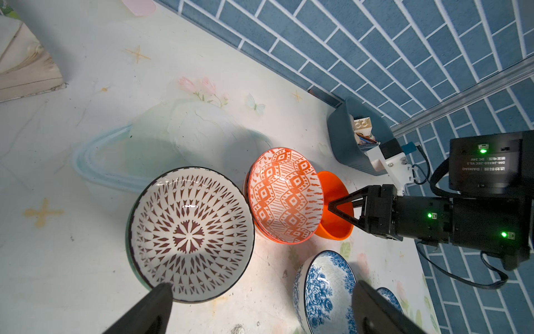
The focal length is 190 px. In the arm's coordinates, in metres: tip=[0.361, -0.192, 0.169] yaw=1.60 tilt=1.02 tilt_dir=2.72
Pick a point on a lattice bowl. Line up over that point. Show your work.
Lattice bowl: pixel (190, 234)
Where the gripper would land: (192, 275)
Offset right in the picture: about -0.004 m
Offset up in the picture: about 0.038 m
Picture right, in the arm's axes = (cos(yaw), sin(yaw)) = (cos(1.60), sin(1.60)) = (-0.029, 1.000)
Picture up, in the arm's axes = (-sin(yaw), cos(yaw)) = (-1.000, -0.029)
Move = offset right * picture right + offset up * picture up = -0.004 * (-0.029, 1.000) + 0.038 * (-1.000, -0.029) = (-0.038, -0.005) m
Target = tip + move = (0.361, -0.192) + (-0.038, -0.005) = (0.323, -0.197) m
Length of the move = sqrt((-0.038)^2 + (-0.005)^2) = 0.038 m
Lined up before moving (within 0.02 m)? 0.038 >= 0.02, so no
